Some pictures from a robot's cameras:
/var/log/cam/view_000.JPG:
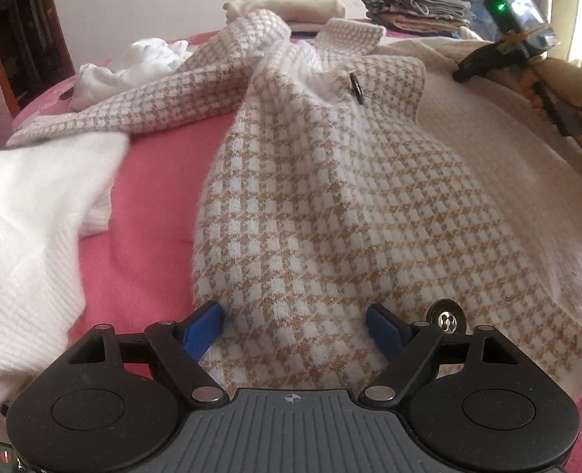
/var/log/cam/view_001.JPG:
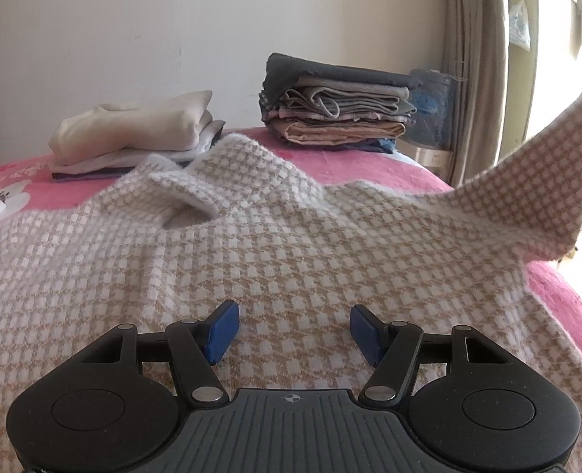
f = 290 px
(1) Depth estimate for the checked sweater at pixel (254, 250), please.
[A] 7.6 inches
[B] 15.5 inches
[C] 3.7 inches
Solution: A
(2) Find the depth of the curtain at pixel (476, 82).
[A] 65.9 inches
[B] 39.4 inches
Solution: B
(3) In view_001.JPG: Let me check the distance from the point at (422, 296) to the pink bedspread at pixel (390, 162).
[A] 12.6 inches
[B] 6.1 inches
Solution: A
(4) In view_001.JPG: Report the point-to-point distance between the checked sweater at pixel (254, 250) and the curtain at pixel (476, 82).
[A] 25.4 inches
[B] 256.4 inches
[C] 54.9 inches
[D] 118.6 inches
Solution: C
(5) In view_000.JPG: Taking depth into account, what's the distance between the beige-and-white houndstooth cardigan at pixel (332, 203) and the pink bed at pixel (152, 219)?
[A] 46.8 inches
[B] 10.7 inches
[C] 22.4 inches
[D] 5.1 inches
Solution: D
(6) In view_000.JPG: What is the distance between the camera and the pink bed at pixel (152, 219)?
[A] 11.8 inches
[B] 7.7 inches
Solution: B
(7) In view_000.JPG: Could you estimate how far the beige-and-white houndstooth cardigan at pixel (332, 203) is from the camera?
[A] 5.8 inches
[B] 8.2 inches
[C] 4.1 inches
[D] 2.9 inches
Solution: A
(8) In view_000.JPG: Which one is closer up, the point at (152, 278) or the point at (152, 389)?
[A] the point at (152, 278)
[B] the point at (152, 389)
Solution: B
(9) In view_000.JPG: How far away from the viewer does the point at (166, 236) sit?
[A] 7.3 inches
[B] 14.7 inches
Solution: A
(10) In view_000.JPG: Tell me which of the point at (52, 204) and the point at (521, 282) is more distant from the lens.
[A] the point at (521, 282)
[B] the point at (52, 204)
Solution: B
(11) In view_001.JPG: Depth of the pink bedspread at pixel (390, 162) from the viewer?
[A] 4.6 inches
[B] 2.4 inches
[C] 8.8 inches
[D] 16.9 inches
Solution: D
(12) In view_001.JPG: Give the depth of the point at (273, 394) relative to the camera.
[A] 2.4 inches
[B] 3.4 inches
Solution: A
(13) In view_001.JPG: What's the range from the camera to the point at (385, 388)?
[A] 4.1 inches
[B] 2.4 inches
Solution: B
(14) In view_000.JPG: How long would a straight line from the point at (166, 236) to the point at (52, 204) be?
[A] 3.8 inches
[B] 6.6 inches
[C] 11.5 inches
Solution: A
